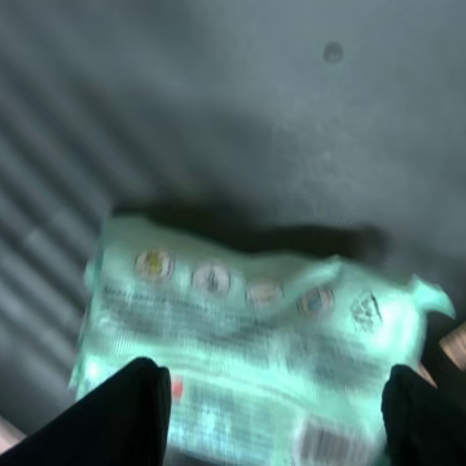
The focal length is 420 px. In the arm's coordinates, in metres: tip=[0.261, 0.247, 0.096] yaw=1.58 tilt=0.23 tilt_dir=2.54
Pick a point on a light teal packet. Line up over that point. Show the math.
Light teal packet: at (278, 332)
Going straight down, the gripper lands at: (253, 305)
Error right in the picture ~ 0.008 m
Error up in the picture ~ -0.008 m
Picture right, in the arm's axes = (cos(yaw), sin(yaw)) = (cos(1.58), sin(1.58)) = (-0.009, 1.000)
Picture up, in the arm's axes = (-sin(yaw), cos(yaw)) = (-1.000, -0.009)
Move = error right * picture right + error up * picture up = 0.008 * (-0.009, 1.000) + (-0.008) * (-1.000, -0.009) = (0.008, 0.008) m
New position = tip + move = (0.261, 0.247) + (0.008, 0.008) = (0.269, 0.255) m
Length of the move = sqrt(0.008**2 + 0.008**2) = 0.011 m
Lined up to begin with (within 0.02 m)? 0.011 < 0.02, so yes
